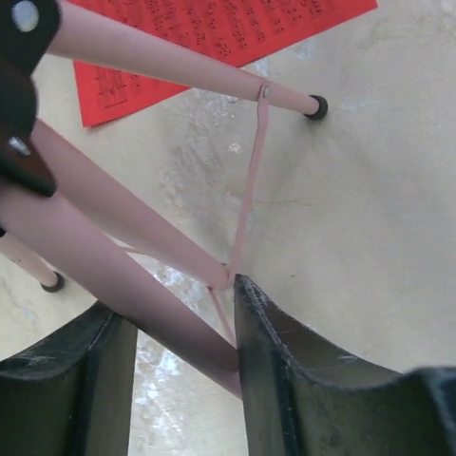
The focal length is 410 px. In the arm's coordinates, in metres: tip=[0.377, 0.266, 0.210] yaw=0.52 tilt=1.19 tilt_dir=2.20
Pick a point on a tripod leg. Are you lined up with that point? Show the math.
Tripod leg: at (44, 220)
Spot straight below the gripper: (184, 306)
Gap right in the image ≈ -0.009 m
Gap up in the image ≈ 0.005 m
Image right, in the arm's axes = (cos(yaw), sin(yaw)) = (cos(0.52), sin(0.52)) = (0.868, 0.497)
Image up, in the arm's axes = (-sin(yaw), cos(yaw)) = (-0.497, 0.868)
Move = gap right × image right + gap up × image up = -0.009 × (0.868, 0.497) + 0.005 × (-0.497, 0.868) = (-0.010, 0.000) m
Goal = tip + move = (0.377, 0.266) + (-0.010, 0.000) = (0.367, 0.266) m
Length of the move = √((-0.010)² + 0.000²) = 0.010 m
Lined up (within 0.02 m)? 0.010 < 0.02, so yes
